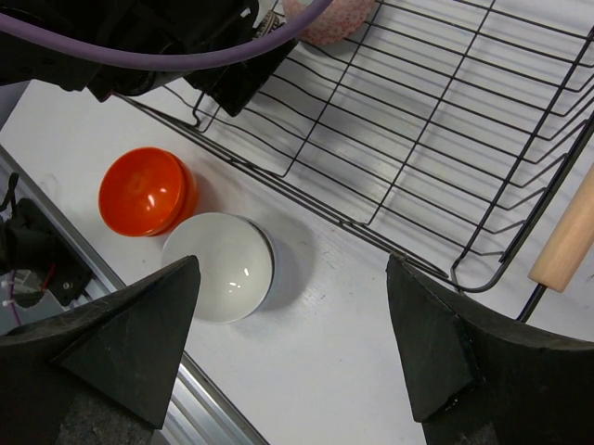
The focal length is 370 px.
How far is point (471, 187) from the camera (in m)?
0.391
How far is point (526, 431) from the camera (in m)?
0.060
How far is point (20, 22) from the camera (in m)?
0.163
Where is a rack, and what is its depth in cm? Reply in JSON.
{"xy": [430, 133], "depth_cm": 41.0}
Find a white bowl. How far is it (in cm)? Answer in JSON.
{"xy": [232, 249], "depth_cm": 44.5}
